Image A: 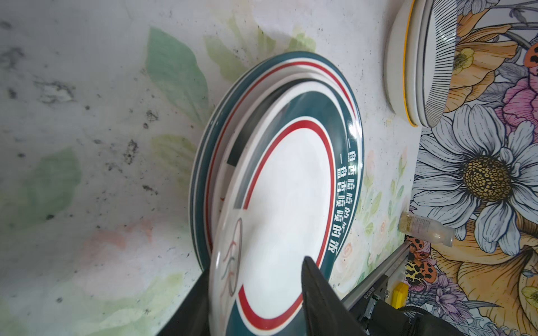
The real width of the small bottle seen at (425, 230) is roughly 5 cm.
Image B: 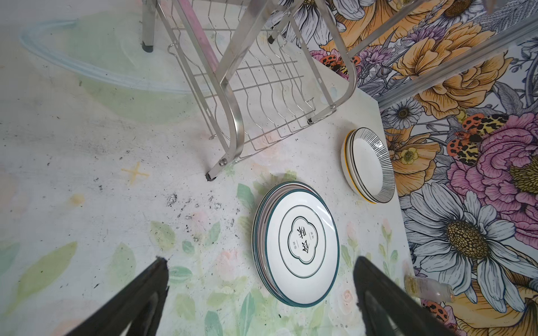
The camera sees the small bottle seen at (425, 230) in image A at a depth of 43 cm.
